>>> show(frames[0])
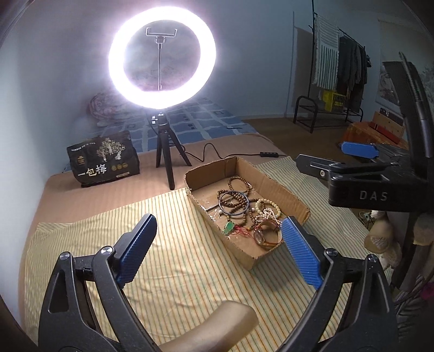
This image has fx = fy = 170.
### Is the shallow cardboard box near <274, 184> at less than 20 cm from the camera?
No.

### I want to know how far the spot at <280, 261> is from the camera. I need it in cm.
27.2 cm.

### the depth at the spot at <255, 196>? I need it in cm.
41.9 cm.

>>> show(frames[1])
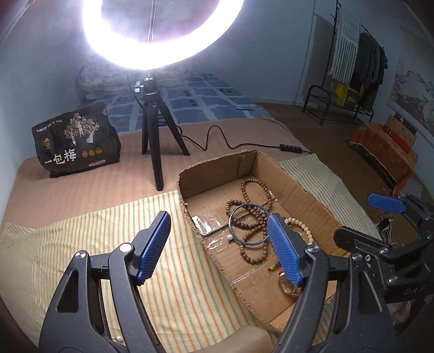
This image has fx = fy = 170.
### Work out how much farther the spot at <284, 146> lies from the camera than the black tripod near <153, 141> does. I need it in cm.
16.3 cm.

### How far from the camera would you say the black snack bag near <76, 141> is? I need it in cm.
27.5 cm.

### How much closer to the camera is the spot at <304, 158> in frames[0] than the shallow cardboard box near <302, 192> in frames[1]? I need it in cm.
10.5 cm.

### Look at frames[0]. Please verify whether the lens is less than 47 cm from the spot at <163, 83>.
Yes.

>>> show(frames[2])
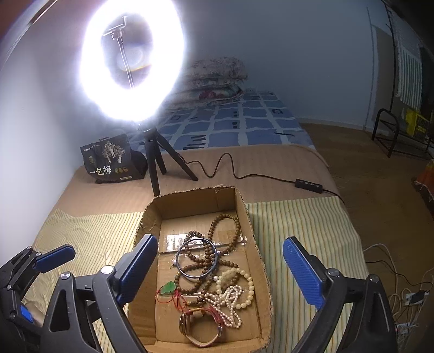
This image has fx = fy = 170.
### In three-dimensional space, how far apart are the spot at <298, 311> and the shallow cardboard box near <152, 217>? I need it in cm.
29.8 cm.

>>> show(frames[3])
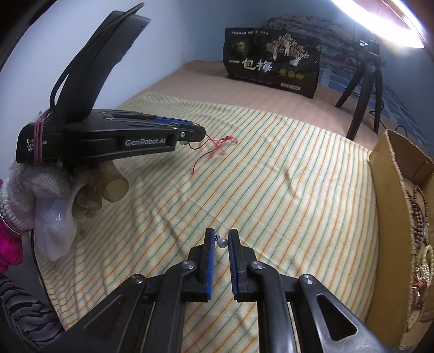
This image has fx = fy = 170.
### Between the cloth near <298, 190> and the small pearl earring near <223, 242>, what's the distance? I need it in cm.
10.1 cm.

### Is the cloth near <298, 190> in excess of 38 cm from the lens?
No.

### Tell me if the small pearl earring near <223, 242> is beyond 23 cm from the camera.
No.

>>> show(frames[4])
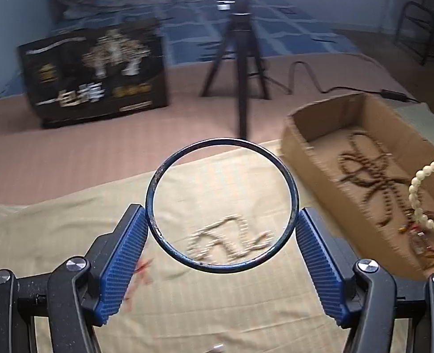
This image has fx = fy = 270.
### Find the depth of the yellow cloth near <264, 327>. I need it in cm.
22.4 cm.

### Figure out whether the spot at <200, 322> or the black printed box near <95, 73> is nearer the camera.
The spot at <200, 322>.

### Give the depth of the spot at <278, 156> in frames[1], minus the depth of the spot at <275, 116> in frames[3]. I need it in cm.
17.3 cm.

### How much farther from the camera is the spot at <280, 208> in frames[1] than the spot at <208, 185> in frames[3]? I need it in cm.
10.1 cm.

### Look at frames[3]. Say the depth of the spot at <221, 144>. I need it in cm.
22.0 cm.

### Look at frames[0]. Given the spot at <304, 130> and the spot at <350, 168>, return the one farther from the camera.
The spot at <304, 130>.

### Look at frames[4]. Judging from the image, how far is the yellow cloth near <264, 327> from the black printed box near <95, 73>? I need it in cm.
39.5 cm.

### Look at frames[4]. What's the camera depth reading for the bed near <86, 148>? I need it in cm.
37.1 cm.

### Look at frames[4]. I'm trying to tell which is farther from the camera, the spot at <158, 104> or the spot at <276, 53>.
The spot at <276, 53>.

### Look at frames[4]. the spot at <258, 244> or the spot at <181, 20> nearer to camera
The spot at <258, 244>.

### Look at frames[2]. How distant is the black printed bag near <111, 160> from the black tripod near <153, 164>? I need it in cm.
21.0 cm.

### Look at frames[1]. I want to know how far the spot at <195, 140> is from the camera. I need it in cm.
44.0 cm.

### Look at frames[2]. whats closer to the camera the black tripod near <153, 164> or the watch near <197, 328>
The watch.

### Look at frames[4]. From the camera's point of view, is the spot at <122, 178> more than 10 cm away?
Yes.

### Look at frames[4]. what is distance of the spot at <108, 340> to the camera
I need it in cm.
20.9 cm.

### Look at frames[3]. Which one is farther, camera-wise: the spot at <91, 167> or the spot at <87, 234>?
The spot at <87, 234>.

